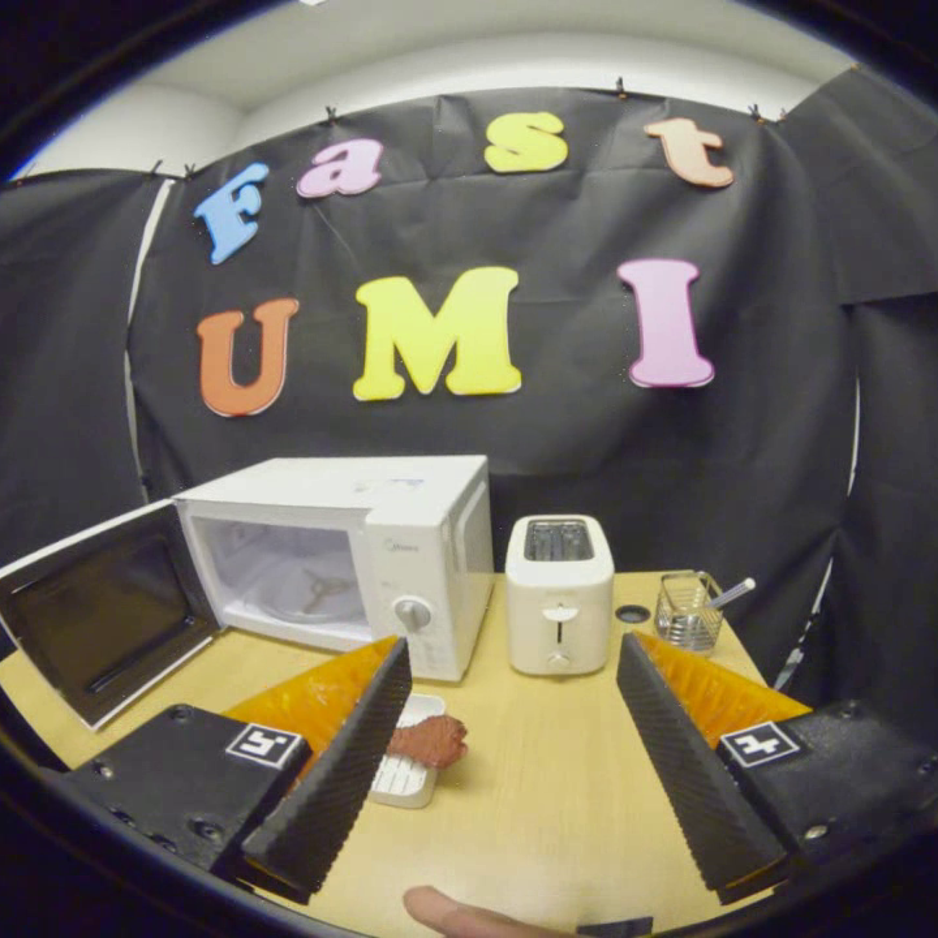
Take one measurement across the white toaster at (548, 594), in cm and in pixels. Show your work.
Physical size ≈ 12.0 cm
Edges: (506, 594), (611, 594)
Size in the image = 611 - 506 = 105 px
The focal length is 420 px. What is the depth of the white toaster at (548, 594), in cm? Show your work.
Depth = focal length · physical size / size in the image = 420 · 12.0 / 105 = 48.0 cm
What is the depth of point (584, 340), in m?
0.80
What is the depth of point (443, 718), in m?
0.30
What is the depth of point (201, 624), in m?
0.48
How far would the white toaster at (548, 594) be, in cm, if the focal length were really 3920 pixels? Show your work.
Depth = focal length · physical size / size in the image = 3920 · 12.0 / 105 = 448.0 cm
